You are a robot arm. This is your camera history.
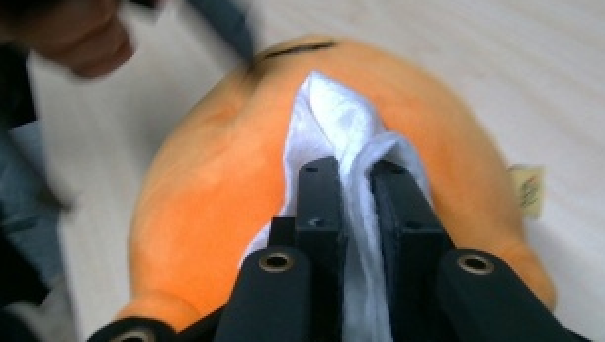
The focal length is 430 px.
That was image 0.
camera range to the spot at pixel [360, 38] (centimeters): 30.2
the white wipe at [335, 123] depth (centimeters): 10.3
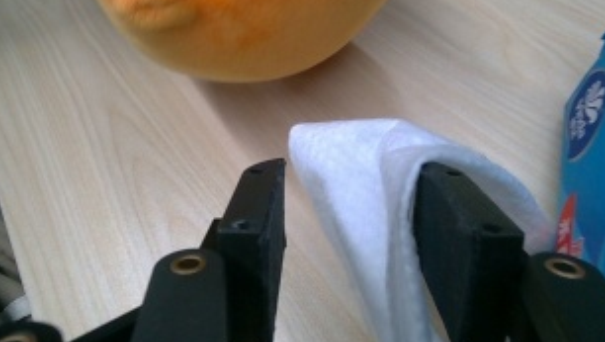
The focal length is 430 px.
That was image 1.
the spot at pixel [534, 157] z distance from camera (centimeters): 17.5
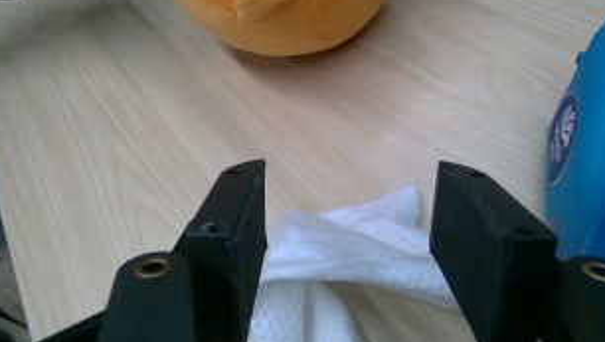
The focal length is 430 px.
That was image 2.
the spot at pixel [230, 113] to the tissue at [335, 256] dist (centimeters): 13.3
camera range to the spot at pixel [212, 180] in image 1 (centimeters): 19.9
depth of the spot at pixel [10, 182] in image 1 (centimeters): 22.2
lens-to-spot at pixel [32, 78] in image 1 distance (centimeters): 26.4
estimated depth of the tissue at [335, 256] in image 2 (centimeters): 14.1
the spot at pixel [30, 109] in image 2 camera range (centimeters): 30.3
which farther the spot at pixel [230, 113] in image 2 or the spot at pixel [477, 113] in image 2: spot at pixel [230, 113] in image 2
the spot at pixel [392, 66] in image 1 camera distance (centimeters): 21.5
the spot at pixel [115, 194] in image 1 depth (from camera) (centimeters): 20.5
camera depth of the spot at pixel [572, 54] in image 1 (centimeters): 19.9
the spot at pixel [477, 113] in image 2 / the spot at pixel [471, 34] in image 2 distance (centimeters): 5.8
